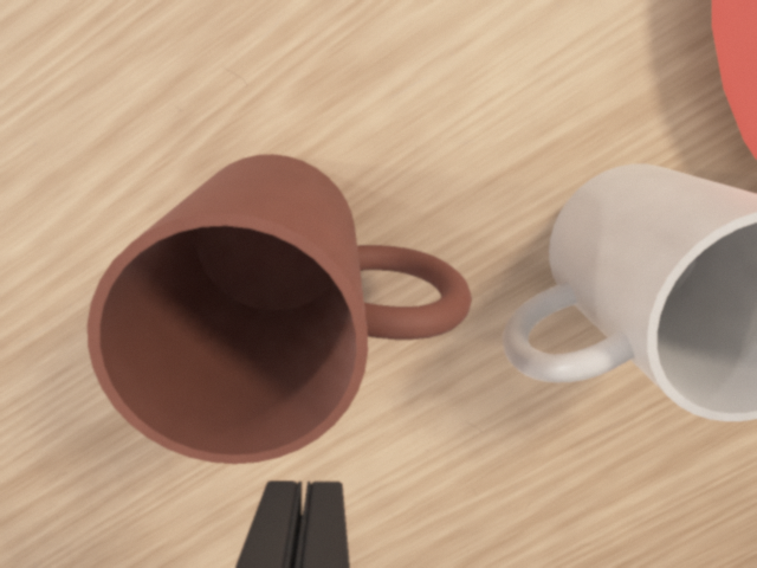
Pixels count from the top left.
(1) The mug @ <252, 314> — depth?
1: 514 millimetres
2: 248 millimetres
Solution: 2
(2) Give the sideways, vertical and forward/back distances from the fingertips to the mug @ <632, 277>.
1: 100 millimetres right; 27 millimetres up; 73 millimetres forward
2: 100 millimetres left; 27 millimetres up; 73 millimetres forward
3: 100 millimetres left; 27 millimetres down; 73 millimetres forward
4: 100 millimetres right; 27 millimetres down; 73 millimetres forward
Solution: 1
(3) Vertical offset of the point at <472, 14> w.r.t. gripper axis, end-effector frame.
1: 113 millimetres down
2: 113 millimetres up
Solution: 2
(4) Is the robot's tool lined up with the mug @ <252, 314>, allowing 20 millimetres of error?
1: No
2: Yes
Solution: 1
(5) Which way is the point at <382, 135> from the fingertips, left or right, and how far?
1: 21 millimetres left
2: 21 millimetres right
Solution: 2
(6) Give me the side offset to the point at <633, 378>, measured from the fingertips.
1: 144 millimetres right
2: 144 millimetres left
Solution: 1
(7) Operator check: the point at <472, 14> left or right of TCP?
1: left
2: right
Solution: 2
